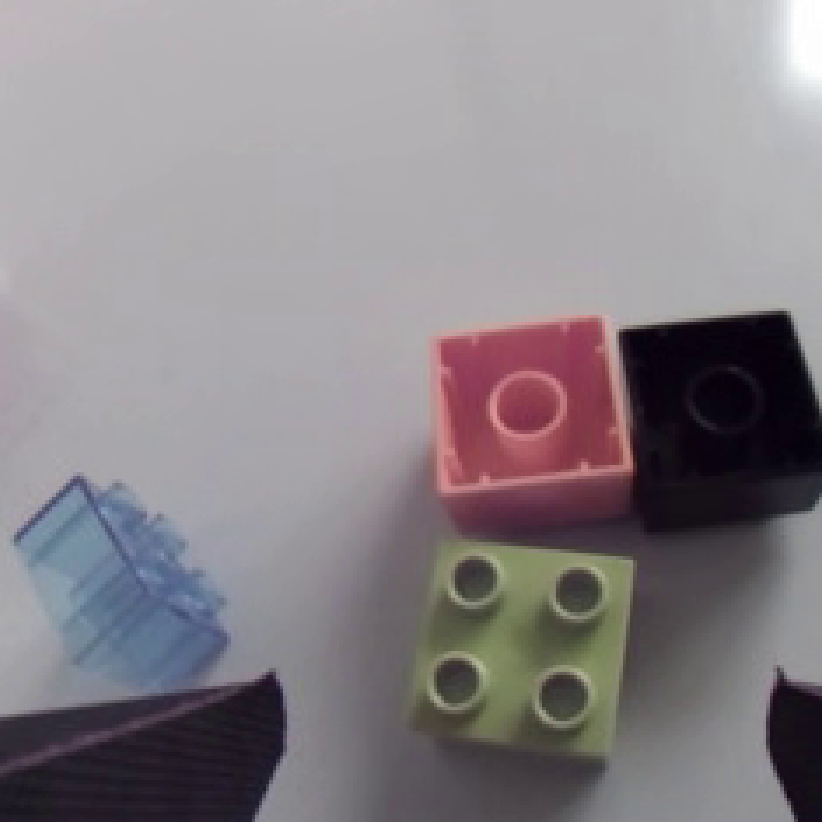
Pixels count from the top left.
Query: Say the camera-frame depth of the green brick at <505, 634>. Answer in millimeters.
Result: about 120mm
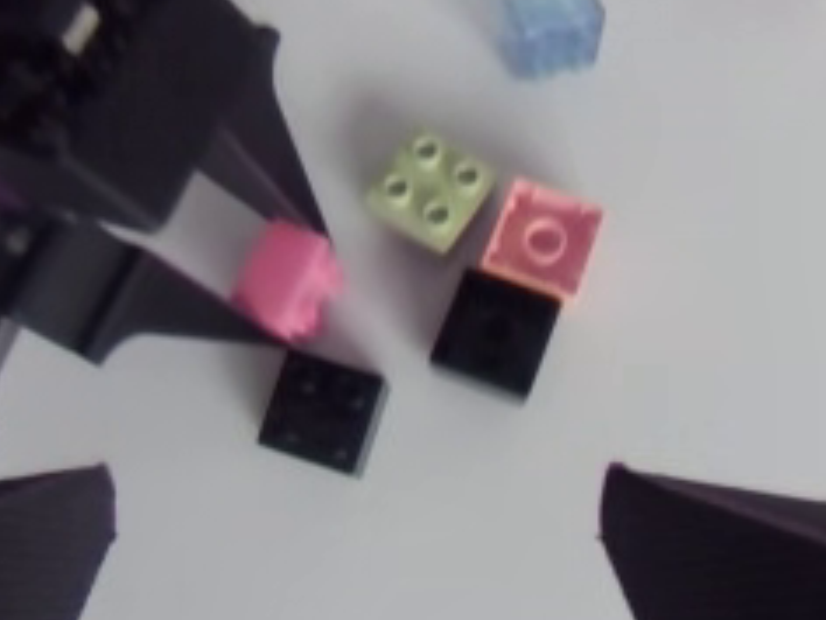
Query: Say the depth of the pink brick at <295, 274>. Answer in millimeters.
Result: about 240mm
